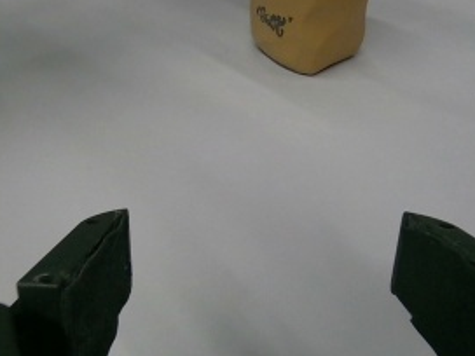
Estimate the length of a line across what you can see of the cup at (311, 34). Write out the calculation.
True span ≈ 7.9 cm
Edge pixels: (252, 34), (364, 34)
Apparent span = 364 - 252 = 112 px
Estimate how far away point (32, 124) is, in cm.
26.7
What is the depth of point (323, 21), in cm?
24.0
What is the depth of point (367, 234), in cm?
18.1
